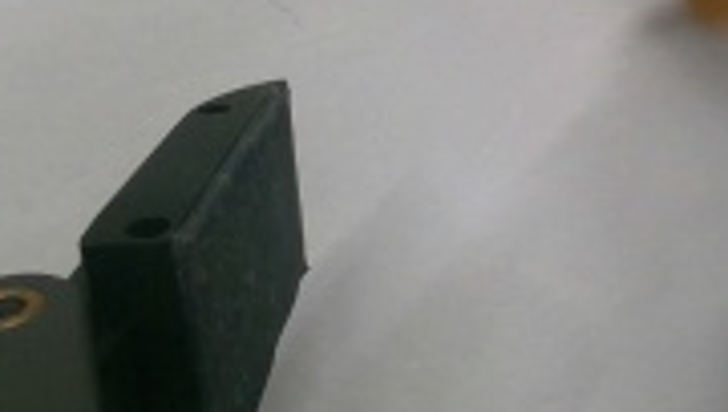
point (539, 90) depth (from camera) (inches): 5.6
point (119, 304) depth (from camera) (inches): 2.9
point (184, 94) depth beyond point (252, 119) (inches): 1.9
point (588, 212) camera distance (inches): 5.2
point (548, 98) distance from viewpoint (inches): 5.6
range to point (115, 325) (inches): 3.0
